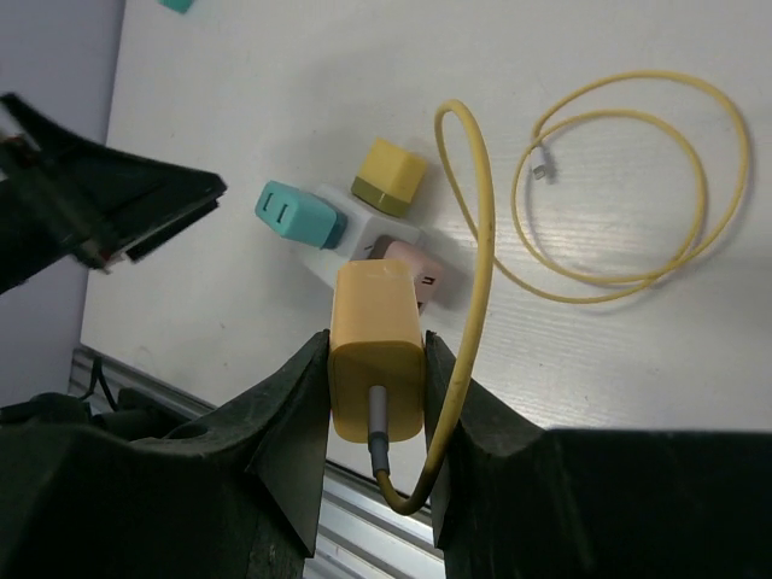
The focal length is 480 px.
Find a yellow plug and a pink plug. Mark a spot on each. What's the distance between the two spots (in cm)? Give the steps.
Yellow plug: at (376, 344), depth ≈ 12.7 cm
Pink plug: at (427, 272), depth ≈ 32.3 cm
Difference in the image plane ≈ 3.7 cm
Depth difference = 32.3 - 12.7 = 19.6 cm
Distance = √(difference in the image plane² + depth difference²) = √(3.7² + 19.6²) = 19.9 cm
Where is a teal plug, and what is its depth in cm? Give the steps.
Location: (296, 214)
Opposite edges: (259, 201), (342, 232)
Size in the image = √((342 - 259)² + (232 - 201)²) = 89 px
Actual size ≈ 5.7 cm
Distance = focal length × actual size / size in the image = 480 × 5.7 / 89 = 30.7 cm
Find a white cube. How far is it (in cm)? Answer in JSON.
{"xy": [368, 223], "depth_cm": 30.7}
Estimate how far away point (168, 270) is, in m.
0.58
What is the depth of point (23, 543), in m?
0.03
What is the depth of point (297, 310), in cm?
42.8
